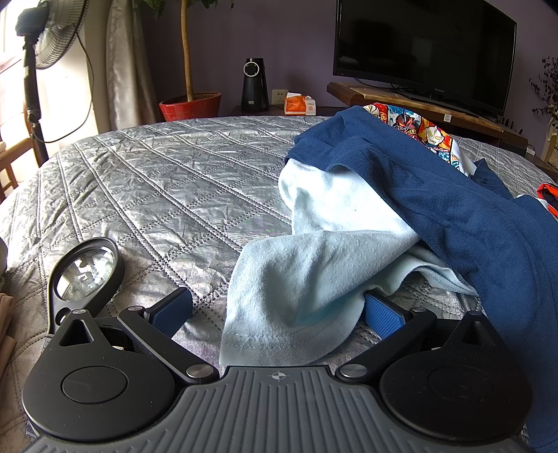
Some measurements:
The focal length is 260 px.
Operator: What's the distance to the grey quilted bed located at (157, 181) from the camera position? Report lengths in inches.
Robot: Roughly 11.1 inches.
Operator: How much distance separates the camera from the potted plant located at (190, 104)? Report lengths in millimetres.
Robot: Roughly 842 millimetres.
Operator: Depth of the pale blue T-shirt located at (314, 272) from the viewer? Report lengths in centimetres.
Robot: Roughly 12.9 centimetres.
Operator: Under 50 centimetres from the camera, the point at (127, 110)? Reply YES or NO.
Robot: NO.
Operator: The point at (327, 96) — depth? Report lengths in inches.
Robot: Roughly 48.5 inches.
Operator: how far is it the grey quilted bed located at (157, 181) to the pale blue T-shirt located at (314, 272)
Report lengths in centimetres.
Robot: Roughly 23.7 centimetres.
